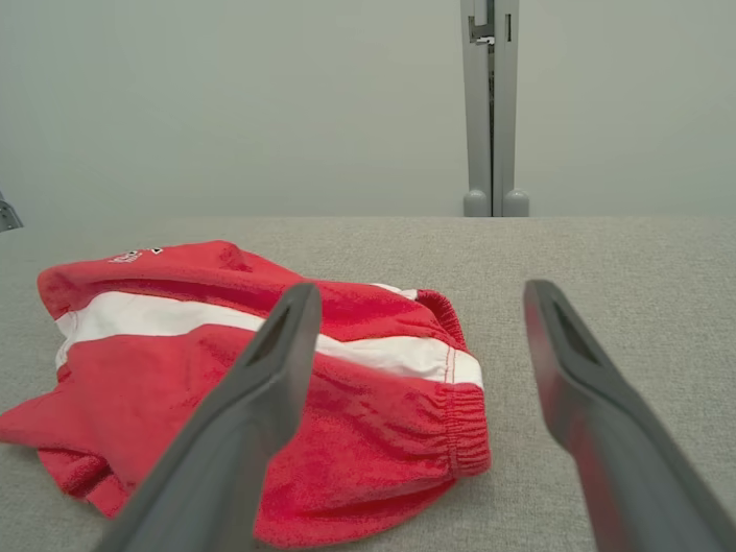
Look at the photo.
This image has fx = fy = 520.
Locate the red garment and estimate the distance from the camera (centimeters). <153, 373>, 26.8 centimeters
Along the camera's optical axis, how much farther is point <583, 191> than point <708, 82>? I need it in centimeters. 13.4 centimeters
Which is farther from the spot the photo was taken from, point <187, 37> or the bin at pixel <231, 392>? bin not visible
